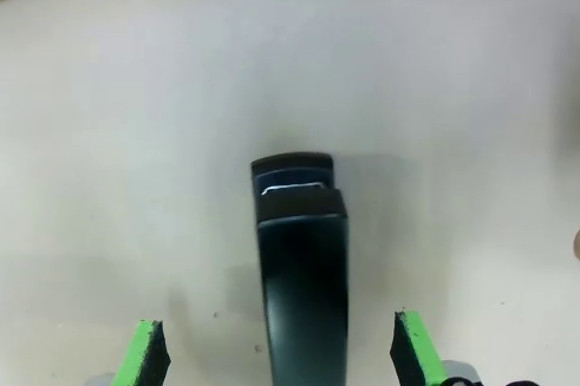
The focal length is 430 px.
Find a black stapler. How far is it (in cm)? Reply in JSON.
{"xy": [300, 213], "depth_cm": 12.5}
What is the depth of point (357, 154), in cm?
17.0
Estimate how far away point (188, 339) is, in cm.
19.3
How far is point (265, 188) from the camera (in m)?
0.162
